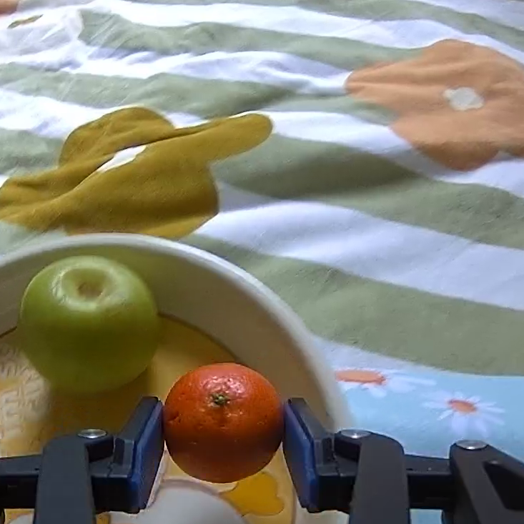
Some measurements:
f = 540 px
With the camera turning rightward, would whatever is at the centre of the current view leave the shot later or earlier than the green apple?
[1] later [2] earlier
1

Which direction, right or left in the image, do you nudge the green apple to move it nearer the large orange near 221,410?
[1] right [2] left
1

